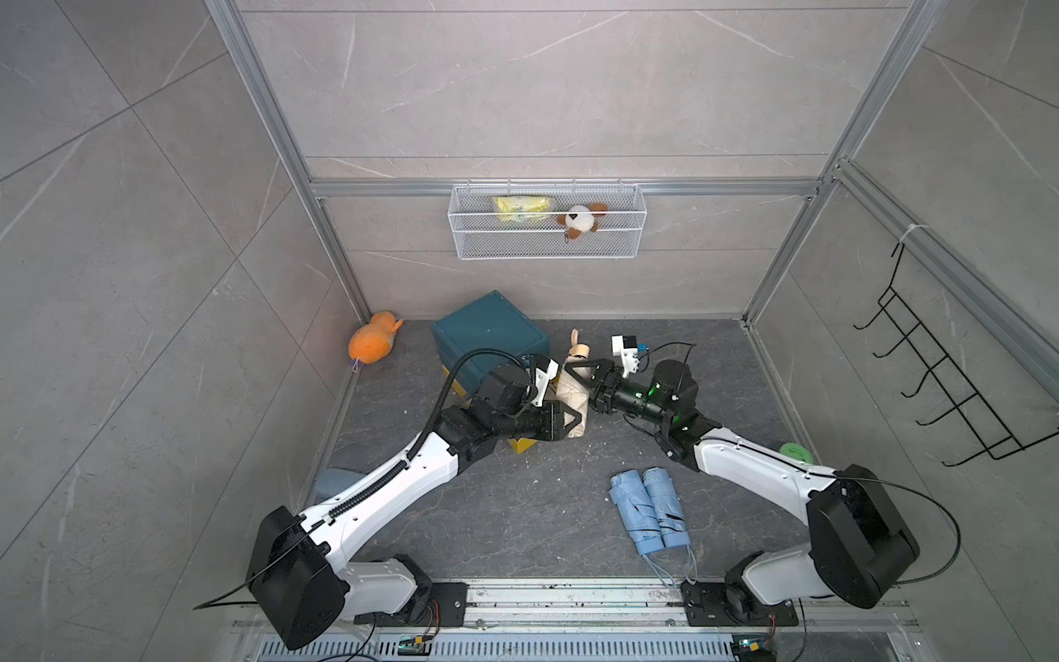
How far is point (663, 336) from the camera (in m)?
1.192
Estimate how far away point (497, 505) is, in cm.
87.7
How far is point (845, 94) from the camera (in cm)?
80.9
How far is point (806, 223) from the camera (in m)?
0.997
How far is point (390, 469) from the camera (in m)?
0.485
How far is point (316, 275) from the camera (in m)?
1.019
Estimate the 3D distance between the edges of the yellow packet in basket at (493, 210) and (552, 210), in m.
0.127
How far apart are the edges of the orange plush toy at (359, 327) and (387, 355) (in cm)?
11.1
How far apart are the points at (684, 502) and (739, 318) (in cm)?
66.5
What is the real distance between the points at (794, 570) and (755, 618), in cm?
21.5
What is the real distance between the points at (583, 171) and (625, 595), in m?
0.896
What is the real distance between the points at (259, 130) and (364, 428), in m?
0.677
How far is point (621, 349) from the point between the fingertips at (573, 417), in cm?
15.6
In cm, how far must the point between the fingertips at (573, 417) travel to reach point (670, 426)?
17.8
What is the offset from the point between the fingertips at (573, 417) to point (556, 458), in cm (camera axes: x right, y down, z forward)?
-2.3, 12.7, 19.2
